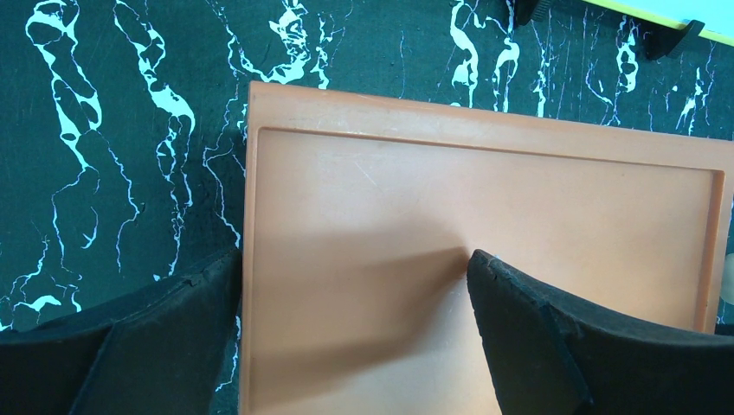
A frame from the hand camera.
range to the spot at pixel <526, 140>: 14.7 centimeters
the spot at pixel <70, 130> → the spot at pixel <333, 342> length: 21.8 centimeters
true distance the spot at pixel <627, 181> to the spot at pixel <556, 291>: 10.1 centimeters
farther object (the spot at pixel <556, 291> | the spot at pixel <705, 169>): The spot at pixel <705, 169>
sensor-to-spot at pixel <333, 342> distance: 13.9 centimeters
